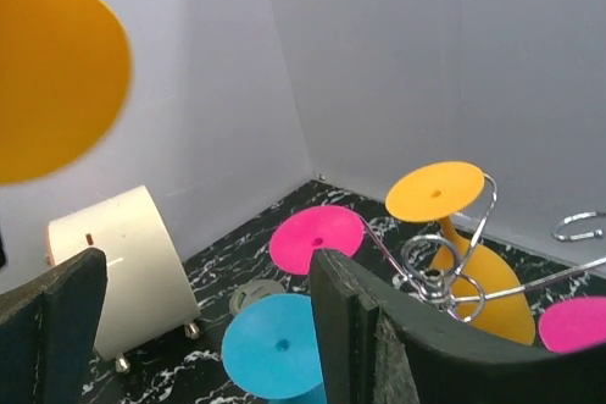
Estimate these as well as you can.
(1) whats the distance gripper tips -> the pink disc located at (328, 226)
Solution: around 0.247 meters
